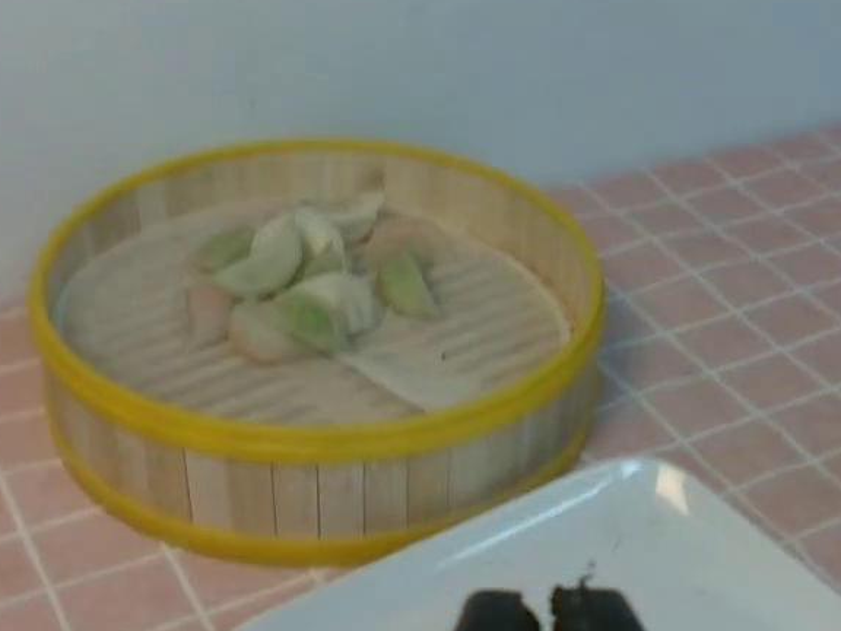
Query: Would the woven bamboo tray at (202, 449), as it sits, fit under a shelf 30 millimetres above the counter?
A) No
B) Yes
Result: A) No
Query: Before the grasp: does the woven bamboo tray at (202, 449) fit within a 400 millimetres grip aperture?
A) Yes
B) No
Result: A) Yes
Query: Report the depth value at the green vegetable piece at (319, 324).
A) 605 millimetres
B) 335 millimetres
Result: A) 605 millimetres
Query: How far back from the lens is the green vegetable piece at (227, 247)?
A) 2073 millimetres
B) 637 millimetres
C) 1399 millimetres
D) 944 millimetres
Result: B) 637 millimetres
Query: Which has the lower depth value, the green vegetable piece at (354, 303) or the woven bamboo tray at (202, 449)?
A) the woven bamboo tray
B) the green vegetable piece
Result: A) the woven bamboo tray
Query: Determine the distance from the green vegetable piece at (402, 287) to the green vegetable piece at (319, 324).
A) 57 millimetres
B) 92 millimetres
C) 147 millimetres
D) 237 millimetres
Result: A) 57 millimetres
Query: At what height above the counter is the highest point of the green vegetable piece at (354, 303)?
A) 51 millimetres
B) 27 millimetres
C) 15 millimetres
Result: A) 51 millimetres
